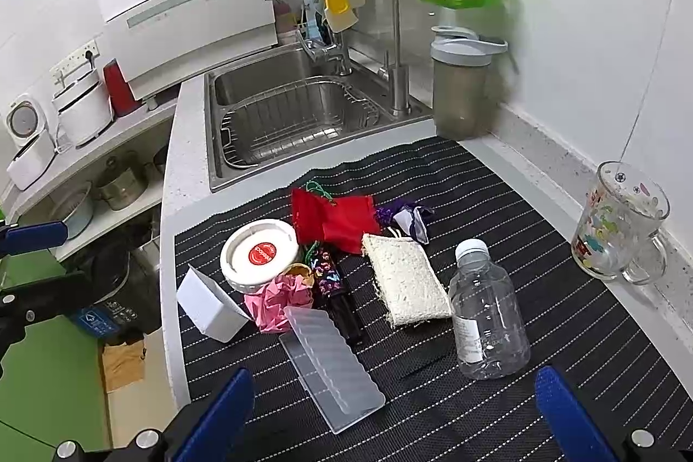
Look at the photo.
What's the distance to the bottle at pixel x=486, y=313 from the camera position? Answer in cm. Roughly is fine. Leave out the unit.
26
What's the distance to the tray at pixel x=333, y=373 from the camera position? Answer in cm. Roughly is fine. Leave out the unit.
25
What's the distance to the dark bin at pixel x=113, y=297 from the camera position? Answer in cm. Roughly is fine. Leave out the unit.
98
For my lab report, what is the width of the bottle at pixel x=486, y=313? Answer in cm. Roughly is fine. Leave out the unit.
6
